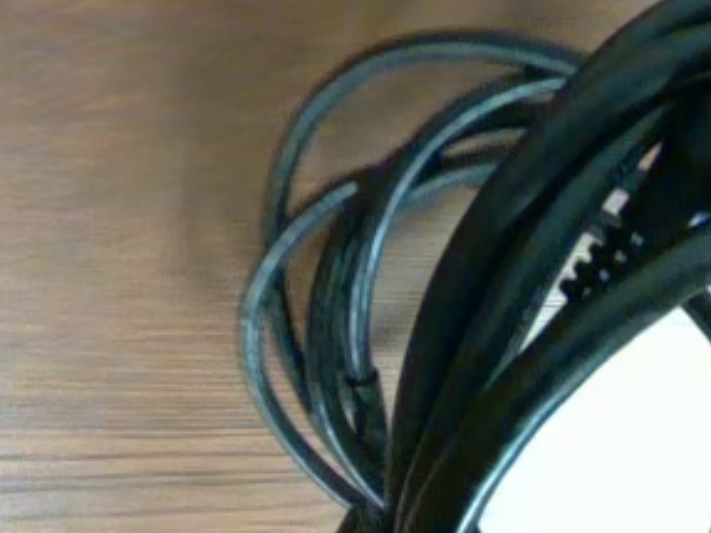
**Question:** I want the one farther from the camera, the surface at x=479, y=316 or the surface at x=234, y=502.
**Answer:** The surface at x=234, y=502.

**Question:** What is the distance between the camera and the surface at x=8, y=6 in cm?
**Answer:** 18.5 cm.

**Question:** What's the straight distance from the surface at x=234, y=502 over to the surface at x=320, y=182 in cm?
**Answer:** 10.3 cm.

